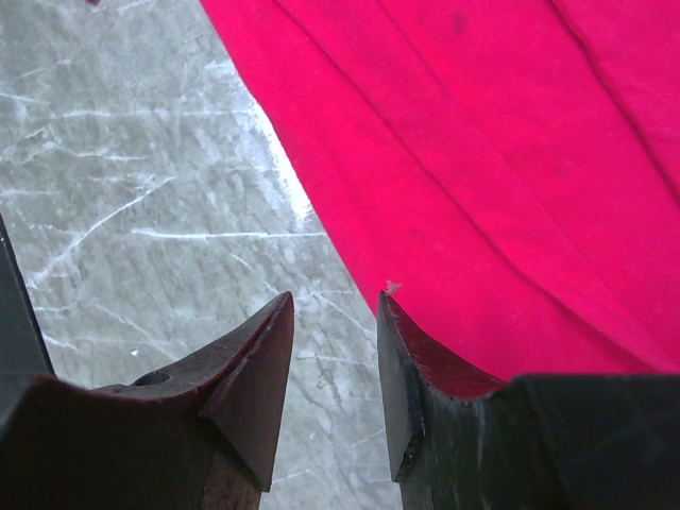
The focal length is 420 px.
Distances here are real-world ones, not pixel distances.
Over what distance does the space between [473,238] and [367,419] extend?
123mm

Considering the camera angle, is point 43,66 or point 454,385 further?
point 43,66

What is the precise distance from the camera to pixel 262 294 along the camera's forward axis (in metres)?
0.26

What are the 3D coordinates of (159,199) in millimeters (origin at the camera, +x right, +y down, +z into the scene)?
(-125, -36, 276)

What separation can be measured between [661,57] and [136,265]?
32.3cm

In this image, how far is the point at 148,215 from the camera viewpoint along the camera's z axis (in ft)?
0.91

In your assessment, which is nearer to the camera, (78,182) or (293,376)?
(293,376)

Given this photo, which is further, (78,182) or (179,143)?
(78,182)

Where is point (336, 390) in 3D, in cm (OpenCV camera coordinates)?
(-0.7, 8.3, 25.3)

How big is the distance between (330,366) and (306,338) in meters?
0.02

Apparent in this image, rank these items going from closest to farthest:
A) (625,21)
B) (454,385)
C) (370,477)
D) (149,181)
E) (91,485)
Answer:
(91,485) < (454,385) < (625,21) < (370,477) < (149,181)

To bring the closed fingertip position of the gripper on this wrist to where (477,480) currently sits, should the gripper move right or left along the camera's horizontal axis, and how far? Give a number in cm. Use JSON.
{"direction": "right", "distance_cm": 1.9}

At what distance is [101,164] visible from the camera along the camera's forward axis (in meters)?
0.29

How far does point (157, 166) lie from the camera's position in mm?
275

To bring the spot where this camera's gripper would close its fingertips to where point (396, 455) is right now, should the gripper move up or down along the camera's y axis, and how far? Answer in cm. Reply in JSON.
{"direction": "down", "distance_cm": 2.6}

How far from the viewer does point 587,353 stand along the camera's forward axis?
21.3 centimetres

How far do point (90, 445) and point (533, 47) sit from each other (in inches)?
9.65

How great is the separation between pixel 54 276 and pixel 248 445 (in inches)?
11.32

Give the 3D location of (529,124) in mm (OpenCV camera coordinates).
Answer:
(94, -66, 216)

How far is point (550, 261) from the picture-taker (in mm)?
216

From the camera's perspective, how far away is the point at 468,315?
8.92 inches

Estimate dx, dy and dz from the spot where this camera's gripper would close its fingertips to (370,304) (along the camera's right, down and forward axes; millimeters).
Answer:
(18, 11, 90)

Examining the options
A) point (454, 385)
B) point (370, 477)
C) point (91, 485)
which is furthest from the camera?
point (370, 477)

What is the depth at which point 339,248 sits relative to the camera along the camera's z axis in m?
0.24

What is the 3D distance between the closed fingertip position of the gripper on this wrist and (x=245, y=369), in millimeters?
66

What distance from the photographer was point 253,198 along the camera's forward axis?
0.852 feet

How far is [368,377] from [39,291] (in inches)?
9.83
